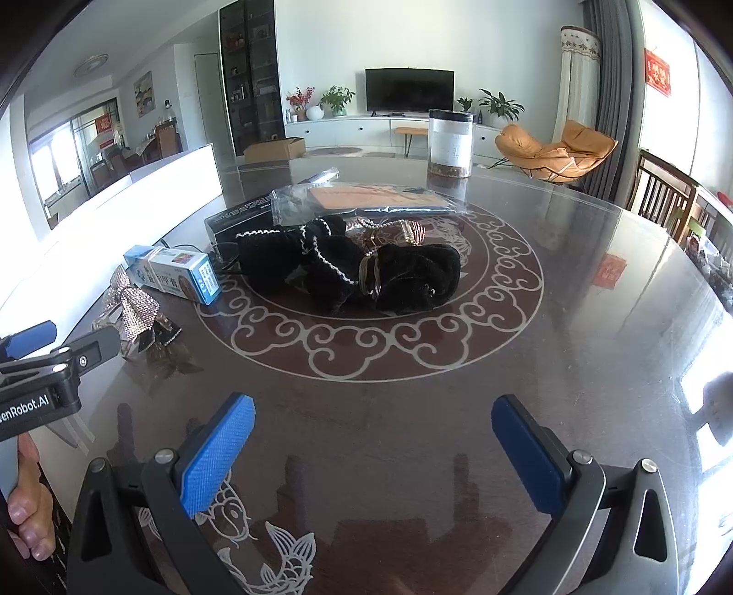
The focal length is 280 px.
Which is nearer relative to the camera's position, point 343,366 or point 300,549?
point 300,549

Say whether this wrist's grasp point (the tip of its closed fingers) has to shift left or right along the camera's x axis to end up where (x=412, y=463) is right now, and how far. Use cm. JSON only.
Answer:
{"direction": "right", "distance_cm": 2.0}

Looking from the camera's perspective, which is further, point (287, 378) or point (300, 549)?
point (287, 378)

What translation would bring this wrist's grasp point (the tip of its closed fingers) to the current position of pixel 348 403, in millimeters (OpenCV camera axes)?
(-14, 13, 24)

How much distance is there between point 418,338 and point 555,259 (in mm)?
196

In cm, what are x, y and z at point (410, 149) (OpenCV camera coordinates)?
(37.3, -157.9, 235.0)

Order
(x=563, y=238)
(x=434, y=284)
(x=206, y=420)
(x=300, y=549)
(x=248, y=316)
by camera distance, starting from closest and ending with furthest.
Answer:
(x=300, y=549)
(x=206, y=420)
(x=434, y=284)
(x=248, y=316)
(x=563, y=238)

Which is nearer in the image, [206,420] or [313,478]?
[313,478]

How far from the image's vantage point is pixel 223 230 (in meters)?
0.243

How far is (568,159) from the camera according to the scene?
1.211m

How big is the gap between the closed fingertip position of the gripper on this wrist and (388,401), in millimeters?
28

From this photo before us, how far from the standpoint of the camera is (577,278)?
9.06 inches

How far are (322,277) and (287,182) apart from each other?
1.138 feet

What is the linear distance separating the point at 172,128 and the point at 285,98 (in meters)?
1.978

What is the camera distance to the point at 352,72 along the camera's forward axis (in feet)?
6.865

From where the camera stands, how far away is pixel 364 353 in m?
0.178

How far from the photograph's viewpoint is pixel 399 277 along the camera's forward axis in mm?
178

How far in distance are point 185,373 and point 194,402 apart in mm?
28

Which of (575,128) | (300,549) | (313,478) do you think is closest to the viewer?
(300,549)

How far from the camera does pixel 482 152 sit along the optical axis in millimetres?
2185

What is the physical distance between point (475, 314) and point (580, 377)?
0.093m

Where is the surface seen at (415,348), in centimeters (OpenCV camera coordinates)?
(2.9, 2.2, 17.9)

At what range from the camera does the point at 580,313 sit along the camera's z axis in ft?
0.642

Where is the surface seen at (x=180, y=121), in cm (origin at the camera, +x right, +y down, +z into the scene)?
(-284.6, -289.5, 272.9)

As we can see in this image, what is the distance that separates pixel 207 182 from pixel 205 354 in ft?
1.234

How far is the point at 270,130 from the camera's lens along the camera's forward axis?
8.695 ft

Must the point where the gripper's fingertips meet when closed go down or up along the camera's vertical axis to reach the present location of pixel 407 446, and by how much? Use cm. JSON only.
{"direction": "down", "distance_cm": 3.1}
